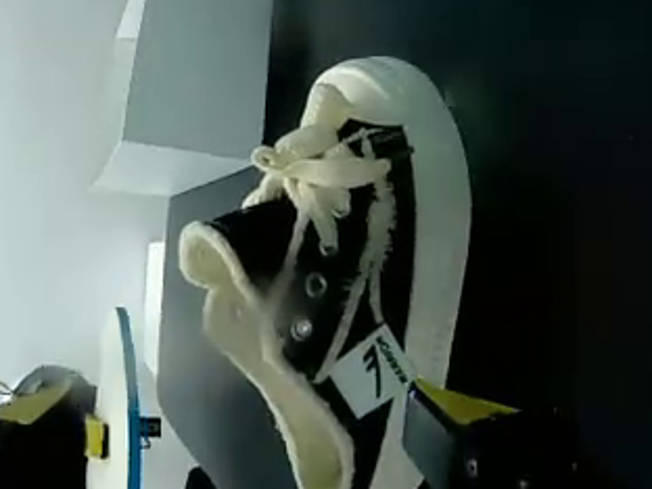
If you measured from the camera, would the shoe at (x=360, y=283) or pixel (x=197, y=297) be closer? the shoe at (x=360, y=283)
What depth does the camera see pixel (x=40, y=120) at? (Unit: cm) 127.2 cm
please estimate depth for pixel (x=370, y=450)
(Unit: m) 0.199 m
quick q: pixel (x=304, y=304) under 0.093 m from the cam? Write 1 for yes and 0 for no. 0
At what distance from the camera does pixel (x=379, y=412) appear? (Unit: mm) 198 mm
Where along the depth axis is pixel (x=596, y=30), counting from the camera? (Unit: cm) 15.1 cm
